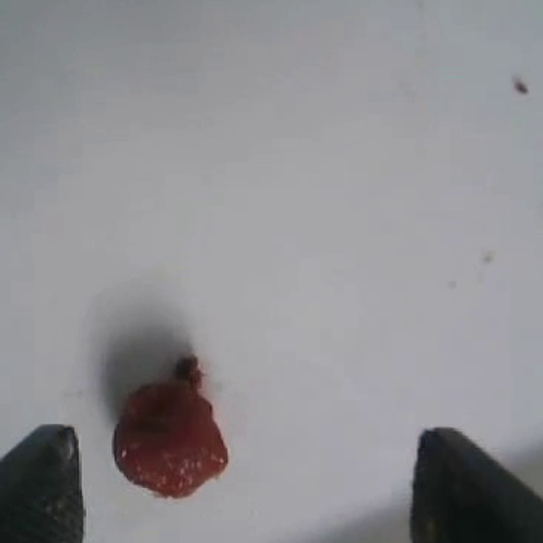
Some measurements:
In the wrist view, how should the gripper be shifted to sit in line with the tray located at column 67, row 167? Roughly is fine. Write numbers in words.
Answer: Left: four centimetres, up: three centimetres
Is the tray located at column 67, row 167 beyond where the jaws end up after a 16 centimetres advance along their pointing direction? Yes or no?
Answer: No
